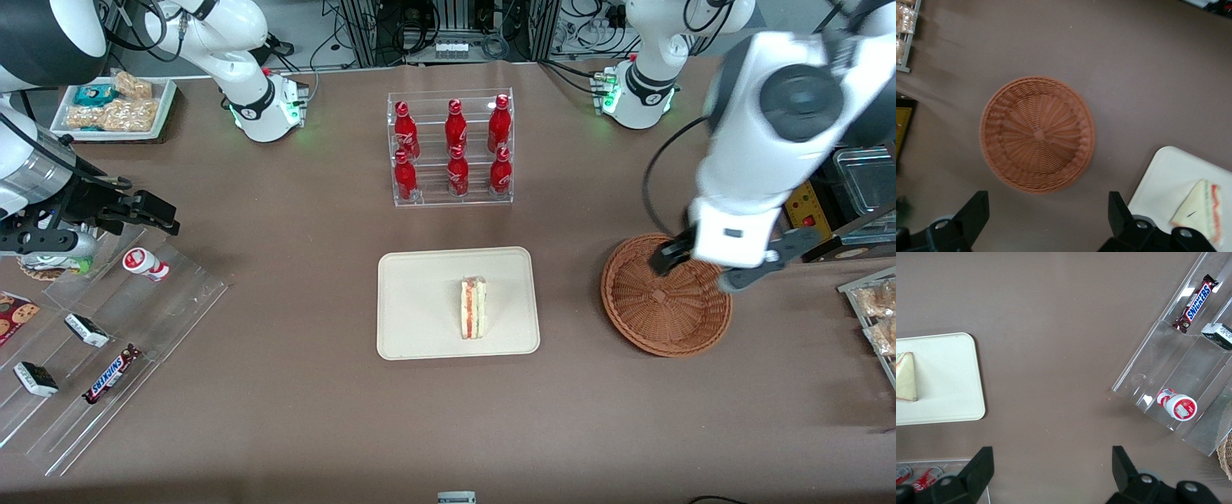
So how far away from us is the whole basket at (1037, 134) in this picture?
54.8 centimetres

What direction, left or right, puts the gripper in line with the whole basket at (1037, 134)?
Left

